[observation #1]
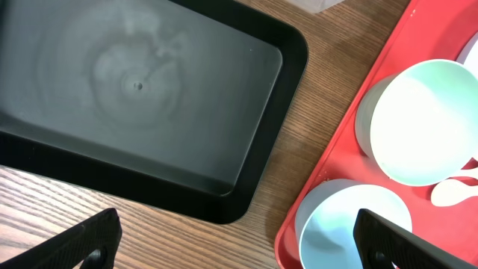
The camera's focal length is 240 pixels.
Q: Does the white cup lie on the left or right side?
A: Right.
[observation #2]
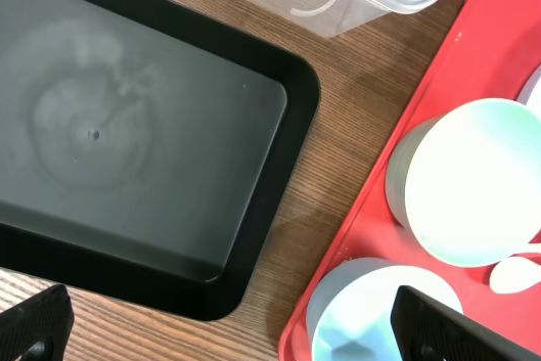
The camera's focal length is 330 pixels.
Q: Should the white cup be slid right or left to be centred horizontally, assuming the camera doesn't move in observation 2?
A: Left.
